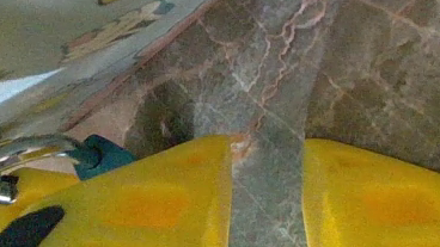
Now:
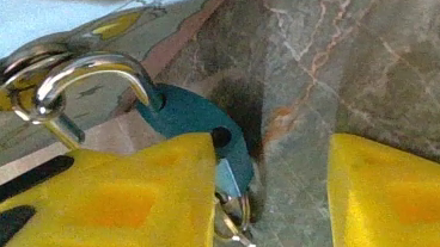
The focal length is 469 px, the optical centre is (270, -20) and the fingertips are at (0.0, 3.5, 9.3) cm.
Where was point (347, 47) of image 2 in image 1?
[294, 80]
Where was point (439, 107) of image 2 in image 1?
[384, 140]
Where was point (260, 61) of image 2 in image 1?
[210, 90]
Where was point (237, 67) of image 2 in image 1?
[188, 95]
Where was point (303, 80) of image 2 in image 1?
[253, 110]
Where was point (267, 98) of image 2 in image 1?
[220, 125]
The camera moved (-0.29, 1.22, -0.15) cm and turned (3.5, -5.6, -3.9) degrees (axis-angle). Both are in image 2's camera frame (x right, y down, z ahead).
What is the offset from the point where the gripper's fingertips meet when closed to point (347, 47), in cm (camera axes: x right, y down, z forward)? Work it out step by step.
In image 1: (294, 80)
Lens distortion: small
Without the rotation = (294, 80) rotated by (-3.5, 5.6, 3.9) degrees = (333, 114)
Shift in y = 114 - 47 = 67 px
Pixels from centre = 114 - (-20) = 134 px
Depth = (focal length * move down - pixels from centre * move ahead) / shift = (469 * 1.22 - 134 * (-0.15)) / 67 = (572.18 - (-20.1)) / 67 = 592.28 / 67 = 8.8 cm
Right of the camera = (x - centre x) * depth / focal length = (347 - 270) * 8.8 / 469 = 1.4 cm
Down from the camera = (y - centre y) * depth / focal length = (47 - (-20)) * 8.8 / 469 = 1.3 cm
From the fingertips = (right, down, depth) - fingertips = (1.4, 1.3, 8.8) - (0.0, 3.5, 9.3) = (1.4, -2.2, -0.5) cm
Between the fingers? no
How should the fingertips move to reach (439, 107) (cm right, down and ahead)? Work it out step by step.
In image 1: (384, 140)
Lens distortion: small
Without the rotation = (384, 140) rotated by (-3.5, 5.6, 3.9) degrees = (424, 187)
Shift in y = 187 - 107 = 80 px
Pixels from centre = 187 - (-20) = 207 px
Depth = (focal length * move down - pixels from centre * move ahead) / shift = (469 * 1.22 - 207 * (-0.15)) / 80 = (572.18 - (-31.05)) / 80 = 603.23 / 80 = 7.5 cm
Right of the camera = (x - centre x) * depth / focal length = (439 - 270) * 7.5 / 469 = 2.7 cm
Down from the camera = (y - centre y) * depth / focal length = (107 - (-20)) * 7.5 / 469 = 2.0 cm
From the fingertips = (right, down, depth) - fingertips = (2.7, 2.0, 7.5) - (0.0, 3.5, 9.3) = (2.7, -1.5, -1.8) cm
Between the fingers? no
